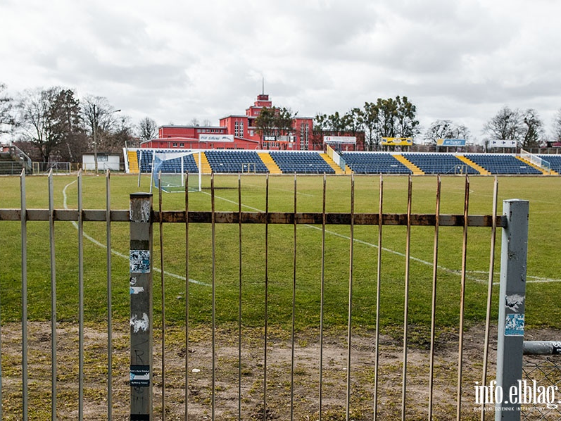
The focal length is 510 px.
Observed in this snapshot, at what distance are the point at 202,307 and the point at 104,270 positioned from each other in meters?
2.81

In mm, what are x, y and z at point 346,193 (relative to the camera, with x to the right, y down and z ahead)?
(3533, -921, 27353)

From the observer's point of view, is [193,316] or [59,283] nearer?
[193,316]

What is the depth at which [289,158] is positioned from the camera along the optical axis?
65.3m

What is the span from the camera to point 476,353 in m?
5.48

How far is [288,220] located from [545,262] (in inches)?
342

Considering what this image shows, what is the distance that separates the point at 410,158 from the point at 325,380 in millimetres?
65606

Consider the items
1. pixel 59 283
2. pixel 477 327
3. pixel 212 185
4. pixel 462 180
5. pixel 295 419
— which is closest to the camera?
pixel 212 185

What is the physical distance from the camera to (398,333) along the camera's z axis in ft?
19.7

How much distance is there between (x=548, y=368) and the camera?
511 centimetres

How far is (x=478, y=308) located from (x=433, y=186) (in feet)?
91.0

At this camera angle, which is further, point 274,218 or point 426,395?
point 426,395

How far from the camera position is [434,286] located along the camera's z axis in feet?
10.7

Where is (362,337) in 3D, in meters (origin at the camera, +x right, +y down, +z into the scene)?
(0.94, 1.45, 5.85)

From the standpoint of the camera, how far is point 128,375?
15.3 feet

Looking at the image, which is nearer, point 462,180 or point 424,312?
point 424,312

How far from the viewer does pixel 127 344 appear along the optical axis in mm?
5475

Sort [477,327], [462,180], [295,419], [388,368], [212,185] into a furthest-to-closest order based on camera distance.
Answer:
[462,180] → [477,327] → [388,368] → [295,419] → [212,185]

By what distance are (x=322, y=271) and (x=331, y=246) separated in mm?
8313

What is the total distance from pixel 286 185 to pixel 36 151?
47438mm

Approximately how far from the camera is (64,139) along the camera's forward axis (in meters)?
67.1

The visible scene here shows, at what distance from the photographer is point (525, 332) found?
234 inches

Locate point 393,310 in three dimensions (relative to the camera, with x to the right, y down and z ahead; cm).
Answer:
(151, 133, 686)
